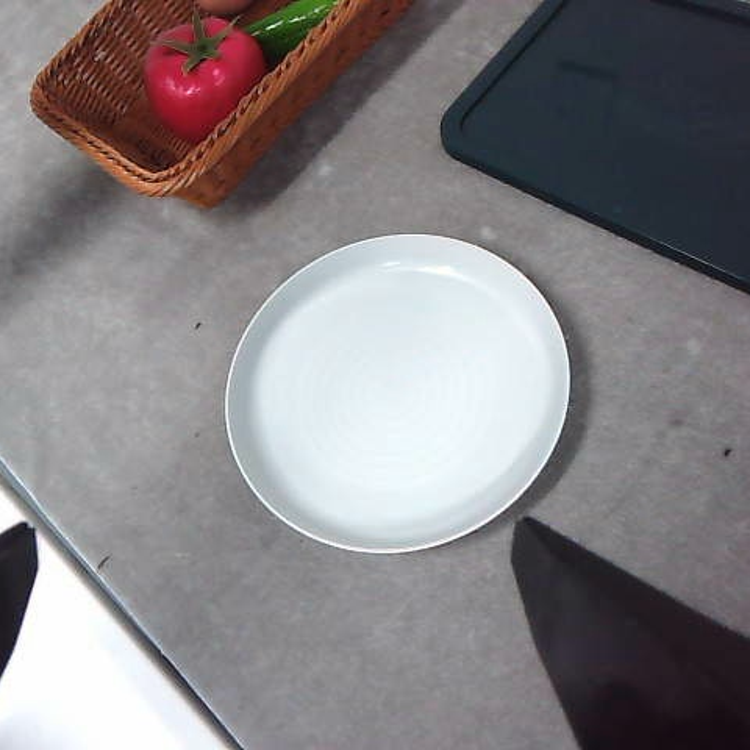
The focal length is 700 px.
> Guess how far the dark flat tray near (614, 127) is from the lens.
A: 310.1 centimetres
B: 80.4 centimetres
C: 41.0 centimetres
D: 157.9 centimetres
C
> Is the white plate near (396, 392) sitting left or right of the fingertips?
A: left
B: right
B
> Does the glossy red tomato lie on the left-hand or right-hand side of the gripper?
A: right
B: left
B
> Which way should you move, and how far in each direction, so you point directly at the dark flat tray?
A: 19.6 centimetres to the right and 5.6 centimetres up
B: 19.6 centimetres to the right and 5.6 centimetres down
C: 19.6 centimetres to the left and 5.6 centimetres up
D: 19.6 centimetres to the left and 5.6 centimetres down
A
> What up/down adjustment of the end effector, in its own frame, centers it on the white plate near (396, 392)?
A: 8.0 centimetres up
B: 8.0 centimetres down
B
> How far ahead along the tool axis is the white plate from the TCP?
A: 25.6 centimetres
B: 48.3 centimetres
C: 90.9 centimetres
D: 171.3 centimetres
A
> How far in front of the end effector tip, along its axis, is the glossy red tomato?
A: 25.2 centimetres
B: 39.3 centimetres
B
